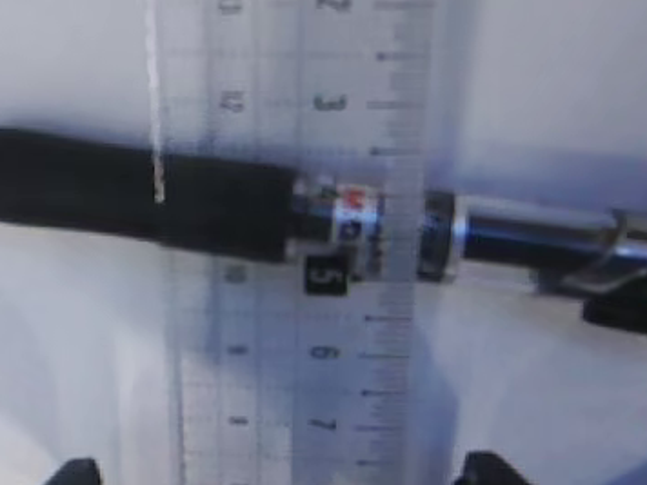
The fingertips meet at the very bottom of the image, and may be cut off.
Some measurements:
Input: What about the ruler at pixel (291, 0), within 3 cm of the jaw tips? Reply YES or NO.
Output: NO
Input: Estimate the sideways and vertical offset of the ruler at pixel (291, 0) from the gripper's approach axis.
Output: 0.3 cm right / 6.1 cm up
